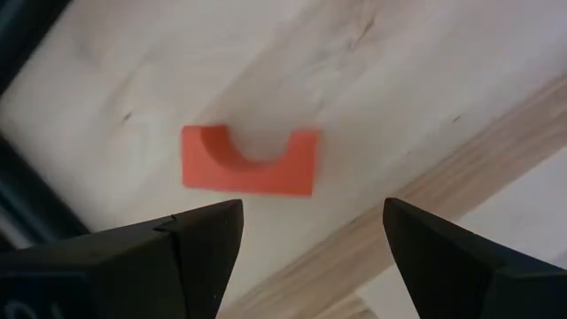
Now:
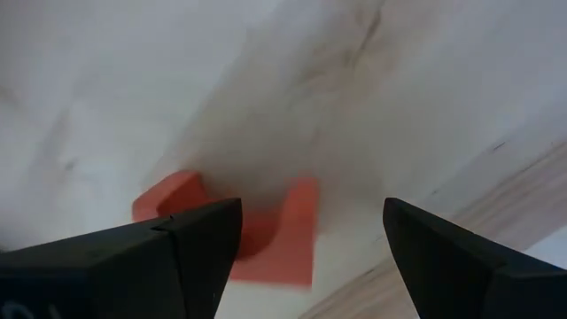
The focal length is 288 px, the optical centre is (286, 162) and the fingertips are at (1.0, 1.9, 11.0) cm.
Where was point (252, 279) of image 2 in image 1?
[263, 190]
